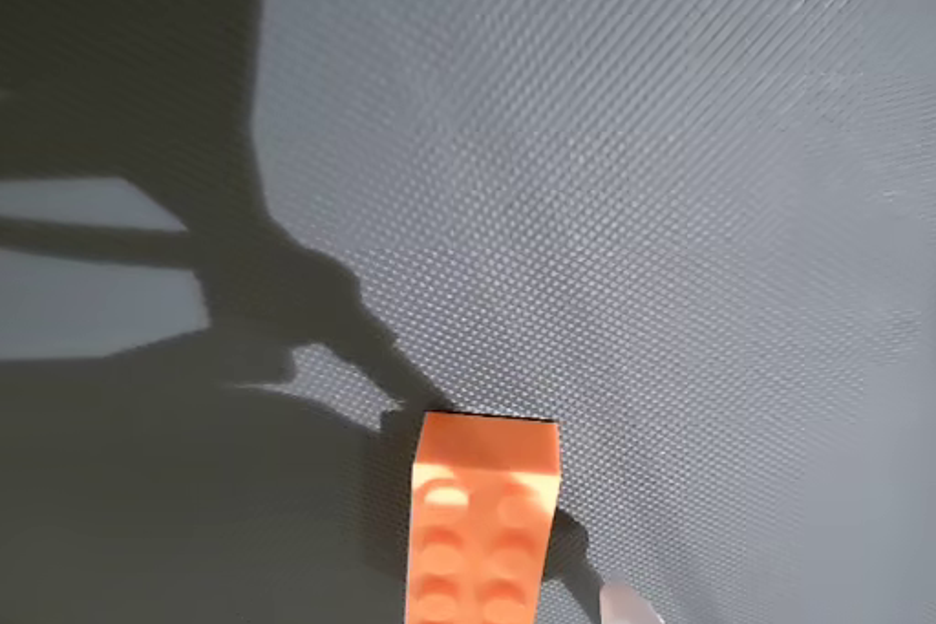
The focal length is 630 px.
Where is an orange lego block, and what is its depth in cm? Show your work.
Position in the image: (476, 540)
Endpoints: (410, 536), (546, 544)
Size in the image = sqrt((546 - 410)^2 + (544 - 536)^2) = 136 px
Actual size ≈ 2.0 cm
Distance from the camera = focal length * actual size / size in the image = 630 * 2.0 / 136 = 9.3 cm
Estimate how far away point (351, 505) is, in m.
0.107
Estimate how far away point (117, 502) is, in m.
0.105
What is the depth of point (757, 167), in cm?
8.5
